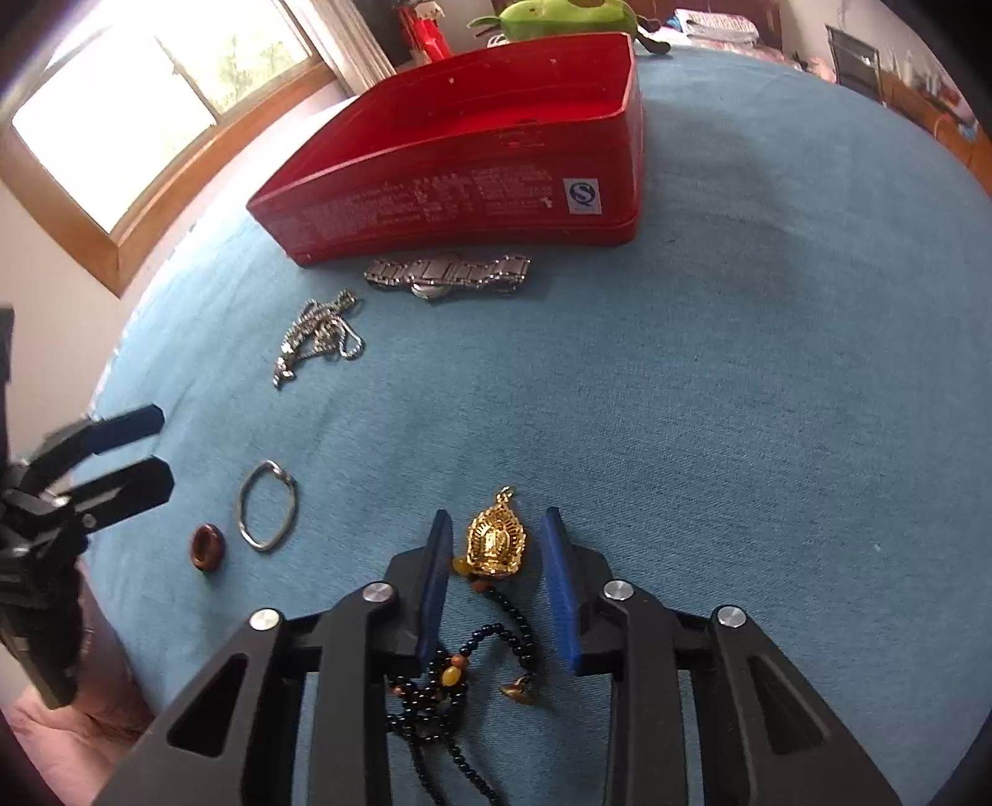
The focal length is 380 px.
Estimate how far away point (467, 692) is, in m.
0.11
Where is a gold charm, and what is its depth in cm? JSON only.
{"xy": [497, 535], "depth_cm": 12.3}
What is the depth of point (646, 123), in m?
0.20
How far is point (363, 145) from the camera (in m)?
0.27
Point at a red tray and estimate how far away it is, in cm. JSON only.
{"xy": [521, 141], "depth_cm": 12.3}
